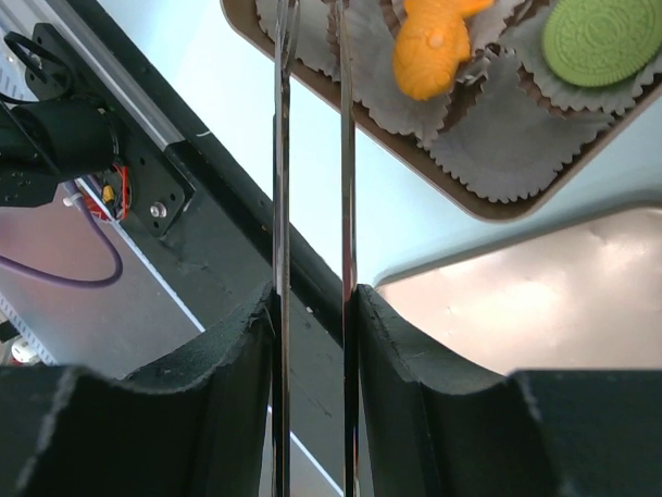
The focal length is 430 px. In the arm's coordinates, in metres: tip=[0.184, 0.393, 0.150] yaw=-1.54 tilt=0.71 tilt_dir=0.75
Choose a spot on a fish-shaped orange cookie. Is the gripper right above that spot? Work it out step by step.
Fish-shaped orange cookie: at (431, 46)
Where the gripper would land: (426, 196)
Error right in the picture ≈ 0.005 m
Error up in the picture ≈ 0.081 m
Picture right, in the arm's axes = (cos(yaw), sin(yaw)) = (cos(-1.54), sin(-1.54)) = (0.031, -1.000)
Picture up, in the arm's axes = (-sin(yaw), cos(yaw)) = (1.000, 0.031)
Move = error right · picture right + error up · picture up = 0.005 · (0.031, -1.000) + 0.081 · (1.000, 0.031) = (0.081, -0.002) m
Target = tip + move = (0.184, 0.393) + (0.081, -0.002) = (0.265, 0.391) m
Length of the move = √(0.081² + (-0.002)²) = 0.081 m
Lined up (within 0.02 m)? 0.081 ≥ 0.02, so no
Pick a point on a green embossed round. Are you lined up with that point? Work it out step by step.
Green embossed round: at (602, 32)
Where the gripper would land: (426, 196)
Error right in the picture ≈ 0.074 m
Error up in the picture ≈ 0.085 m
Picture right, in the arm's axes = (cos(yaw), sin(yaw)) = (cos(-1.54), sin(-1.54)) = (0.031, -1.000)
Picture up, in the arm's axes = (-sin(yaw), cos(yaw)) = (1.000, 0.031)
Move = error right · picture right + error up · picture up = 0.074 · (0.031, -1.000) + 0.085 · (1.000, 0.031) = (0.087, -0.071) m
Target = tip + move = (0.184, 0.393) + (0.087, -0.071) = (0.271, 0.322) m
Length of the move = √(0.087² + (-0.071)²) = 0.112 m
Lined up (within 0.02 m)? 0.112 ≥ 0.02, so no
